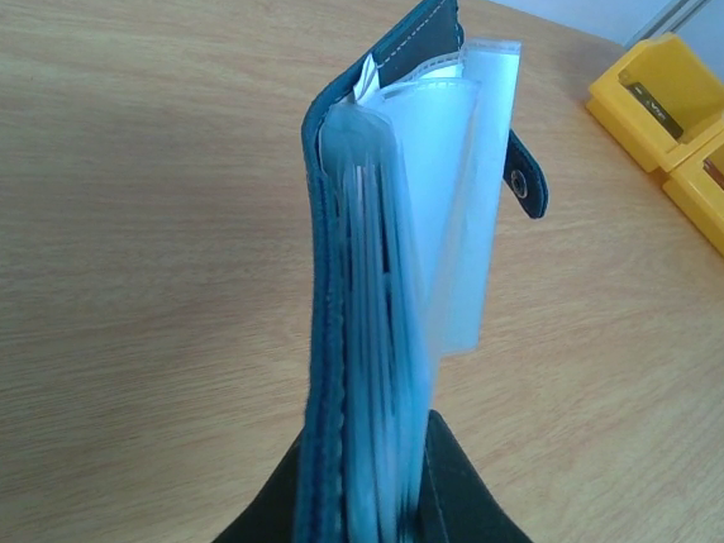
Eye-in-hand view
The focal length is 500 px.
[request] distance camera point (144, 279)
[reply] 8.4 in.
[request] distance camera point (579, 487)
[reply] 10.6 in.
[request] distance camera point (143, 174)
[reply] 9.4 in.
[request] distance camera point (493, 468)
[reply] 9.8 in.
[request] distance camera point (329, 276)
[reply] 2.7 in.
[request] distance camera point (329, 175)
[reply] 3.0 in.
